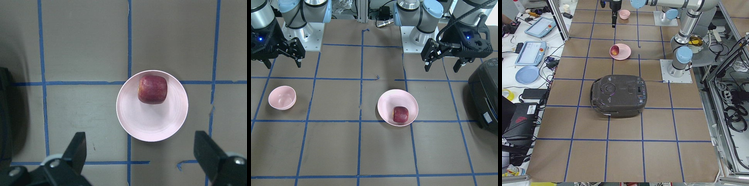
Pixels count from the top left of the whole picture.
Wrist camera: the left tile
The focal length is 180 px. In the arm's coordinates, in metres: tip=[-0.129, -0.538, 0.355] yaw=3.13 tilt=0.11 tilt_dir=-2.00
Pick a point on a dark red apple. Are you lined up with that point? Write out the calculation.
Dark red apple: pixel (153, 89)
Where the gripper would land: (128, 93)
Error right in the image ≈ 0.059 m
Error up in the image ≈ 0.016 m
Image right, in the arm's axes = (cos(yaw), sin(yaw)) = (cos(3.13), sin(3.13)) = (-1.000, 0.012)
Image up, in the arm's axes = (-sin(yaw), cos(yaw)) = (-0.012, -1.000)
Move = error right × image right + error up × image up = 0.059 × (-1.000, 0.012) + 0.016 × (-0.012, -1.000) = (-0.059, -0.015) m
Target = tip + move = (-0.129, -0.538) + (-0.059, -0.015) = (-0.188, -0.553) m
Length of the move = √((-0.059)² + (-0.015)²) = 0.061 m
Lined up (within 0.02 m)? 0.061 ≥ 0.02, so no
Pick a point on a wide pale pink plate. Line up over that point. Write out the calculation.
Wide pale pink plate: pixel (151, 124)
Where the gripper would land: (128, 93)
Error right in the image ≈ 0.065 m
Error up in the image ≈ -0.090 m
Image right, in the arm's axes = (cos(yaw), sin(yaw)) = (cos(3.13), sin(3.13)) = (-1.000, 0.012)
Image up, in the arm's axes = (-sin(yaw), cos(yaw)) = (-0.012, -1.000)
Move = error right × image right + error up × image up = 0.065 × (-1.000, 0.012) + (-0.090) × (-0.012, -1.000) = (-0.064, 0.091) m
Target = tip + move = (-0.129, -0.538) + (-0.064, 0.091) = (-0.193, -0.447) m
Length of the move = √((-0.064)² + 0.091²) = 0.111 m
Lined up before moving (within 0.02 m)? 0.111 ≥ 0.02, so no
